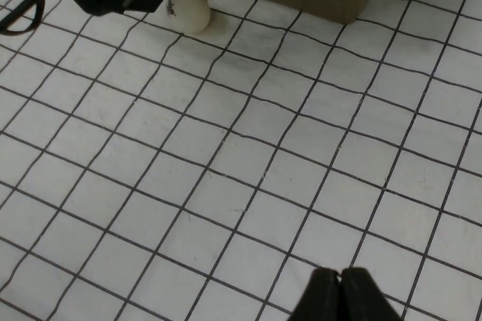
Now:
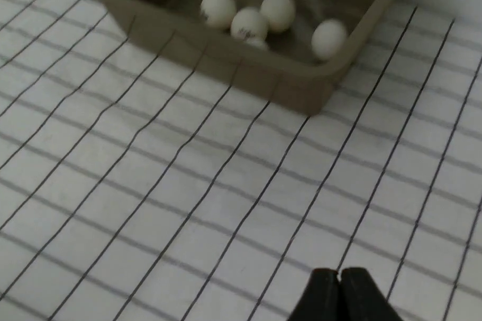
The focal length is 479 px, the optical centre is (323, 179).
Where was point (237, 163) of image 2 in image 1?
[274, 75]
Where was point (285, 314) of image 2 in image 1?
[335, 225]
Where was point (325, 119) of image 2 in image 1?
[363, 25]
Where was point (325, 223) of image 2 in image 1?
[370, 133]
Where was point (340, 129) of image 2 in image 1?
[382, 35]
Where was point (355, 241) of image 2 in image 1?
[405, 150]
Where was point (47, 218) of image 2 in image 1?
[89, 136]
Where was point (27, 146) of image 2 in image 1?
[59, 67]
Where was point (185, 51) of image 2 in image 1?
out of view
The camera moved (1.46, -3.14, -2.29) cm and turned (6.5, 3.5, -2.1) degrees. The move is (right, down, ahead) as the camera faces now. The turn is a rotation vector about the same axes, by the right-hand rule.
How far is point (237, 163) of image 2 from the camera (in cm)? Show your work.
Match in image 1: (274, 75)
Lens distortion: small
With the camera's turn undone = (274, 75) rotated by (-6.5, -3.5, 2.1) degrees = (248, 128)
Shift in y = 128 - 163 = -35 px
Pixels from centre = 128 - 179 = -51 px
Depth = (focal length * move down - pixels from centre * move ahead) / shift = (479 * (-3.14) - (-51) * (-2.29)) / (-35) = (-1504.06 - 116.79) / (-35) = -1620.85 / (-35) = 46.3 cm
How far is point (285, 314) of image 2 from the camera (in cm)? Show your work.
Match in image 1: (335, 225)
Lens distortion: small
With the camera's turn undone = (335, 225) rotated by (-6.5, -3.5, 2.1) degrees = (303, 281)
Shift in y = 281 - 314 = -33 px
Pixels from centre = 281 - 179 = 102 px
Depth = (focal length * move down - pixels from centre * move ahead) / shift = (479 * (-3.14) - 102 * (-2.29)) / (-33) = (-1504.06 - (-233.58)) / (-33) = -1270.48 / (-33) = 38.5 cm
